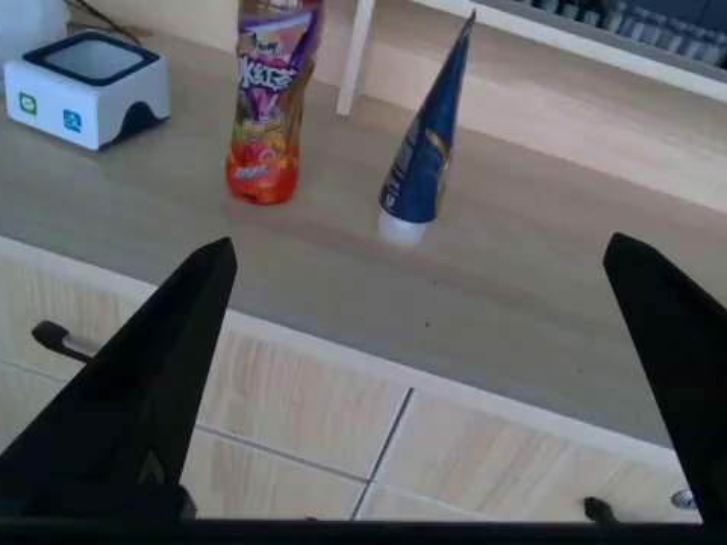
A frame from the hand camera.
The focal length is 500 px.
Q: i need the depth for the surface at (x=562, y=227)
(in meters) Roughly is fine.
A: 0.56 m
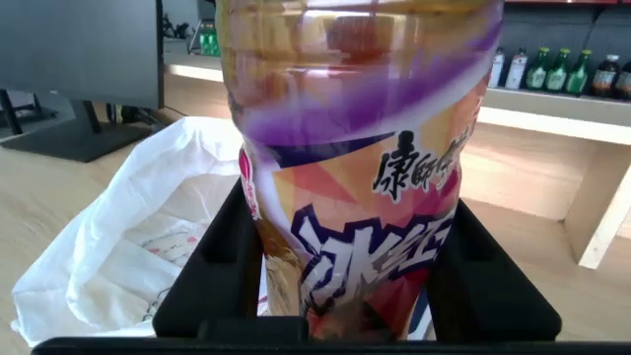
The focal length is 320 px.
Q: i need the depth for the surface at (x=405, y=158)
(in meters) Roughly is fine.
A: 0.06 m
